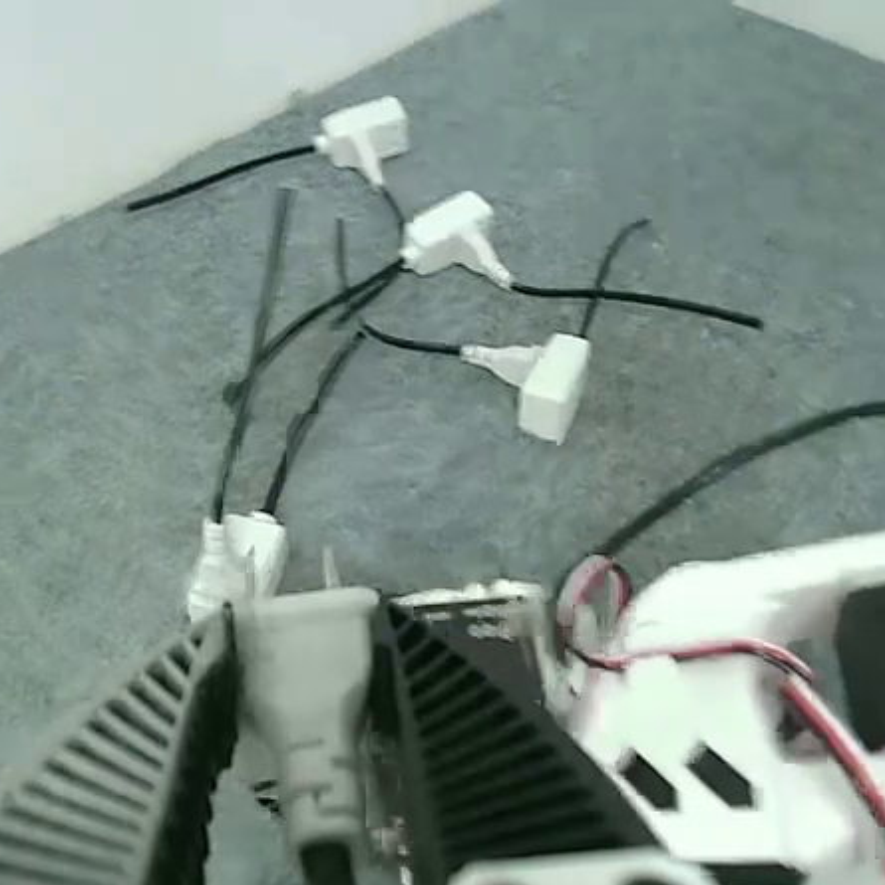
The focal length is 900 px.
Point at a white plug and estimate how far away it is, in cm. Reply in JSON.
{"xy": [364, 134], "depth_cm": 55.4}
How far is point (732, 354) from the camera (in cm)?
46.2
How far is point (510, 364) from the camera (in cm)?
44.8
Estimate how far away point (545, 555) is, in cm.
39.9
